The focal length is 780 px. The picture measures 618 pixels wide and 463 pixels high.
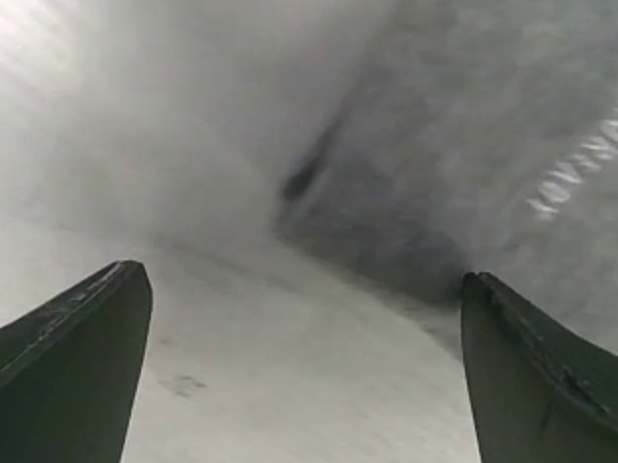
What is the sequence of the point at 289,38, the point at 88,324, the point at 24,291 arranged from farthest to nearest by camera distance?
the point at 24,291
the point at 289,38
the point at 88,324

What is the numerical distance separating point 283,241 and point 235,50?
40 mm

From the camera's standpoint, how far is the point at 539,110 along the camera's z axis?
14.8 cm

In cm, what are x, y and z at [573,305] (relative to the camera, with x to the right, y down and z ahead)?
(5.7, 1.6, 16.9)

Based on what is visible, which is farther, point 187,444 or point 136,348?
point 187,444

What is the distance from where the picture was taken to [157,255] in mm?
160

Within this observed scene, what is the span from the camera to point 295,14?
13.8 cm

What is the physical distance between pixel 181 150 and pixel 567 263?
0.08 m

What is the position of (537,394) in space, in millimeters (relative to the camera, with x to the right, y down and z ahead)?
(28, 20, 96)

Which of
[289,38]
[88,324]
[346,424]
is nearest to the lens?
[88,324]

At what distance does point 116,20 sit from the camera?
0.14 m

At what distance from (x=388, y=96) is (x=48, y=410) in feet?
0.27

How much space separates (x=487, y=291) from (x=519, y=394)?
1.09 inches

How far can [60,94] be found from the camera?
143 mm

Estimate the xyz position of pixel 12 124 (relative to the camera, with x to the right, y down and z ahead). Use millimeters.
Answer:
(-55, -20, 146)

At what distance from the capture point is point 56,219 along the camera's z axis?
0.509 ft

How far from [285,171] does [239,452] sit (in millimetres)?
72

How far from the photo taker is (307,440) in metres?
0.18

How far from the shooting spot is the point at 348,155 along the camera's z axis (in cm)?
15.1

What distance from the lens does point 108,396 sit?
12.9cm

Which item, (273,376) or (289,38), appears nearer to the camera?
(289,38)

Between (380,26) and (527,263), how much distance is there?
6.0 centimetres

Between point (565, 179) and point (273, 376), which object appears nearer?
point (565, 179)
